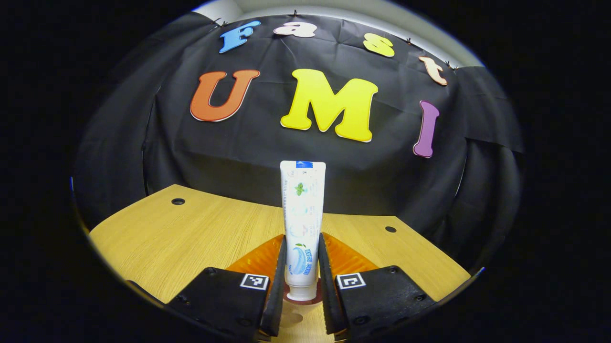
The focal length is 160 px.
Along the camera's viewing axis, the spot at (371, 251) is 34.1 cm out.
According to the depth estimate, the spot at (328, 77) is 47.1 cm from the camera.
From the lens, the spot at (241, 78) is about 45.6 cm away.
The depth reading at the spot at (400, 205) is 58.6 cm.
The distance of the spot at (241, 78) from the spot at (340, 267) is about 68.8 cm.
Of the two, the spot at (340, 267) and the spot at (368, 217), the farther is the spot at (368, 217).
